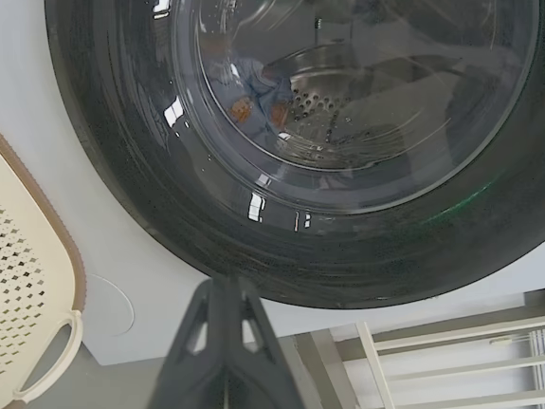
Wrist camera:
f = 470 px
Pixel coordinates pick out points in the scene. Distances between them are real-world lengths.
point [171, 68] to point [135, 135] straight line	2.7 inches
point [481, 229] to point [121, 34] straight line	13.5 inches
point [473, 181] to point [136, 118] straight line	11.6 inches
camera-to-point [121, 34] distance	14.4 inches
lens-to-point [136, 118] distance	15.5 inches
depth reading for point [480, 82]	15.4 inches
point [135, 135] depth	15.7 inches
point [171, 68] depth	16.0 inches
